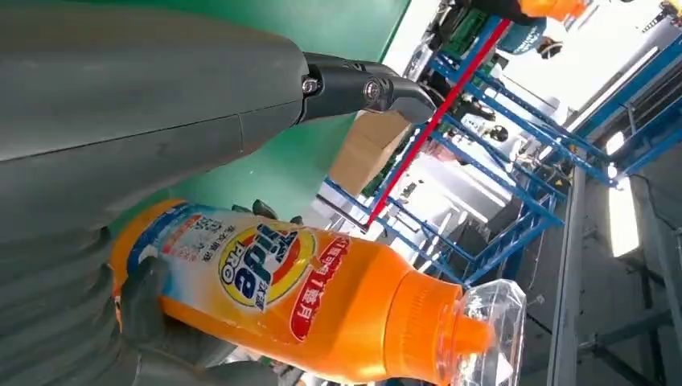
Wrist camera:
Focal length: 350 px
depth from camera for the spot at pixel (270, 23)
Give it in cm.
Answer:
38.9
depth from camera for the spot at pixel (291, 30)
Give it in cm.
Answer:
43.1
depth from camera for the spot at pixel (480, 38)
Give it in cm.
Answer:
228.2
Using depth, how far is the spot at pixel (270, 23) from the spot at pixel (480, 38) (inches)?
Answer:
90.3
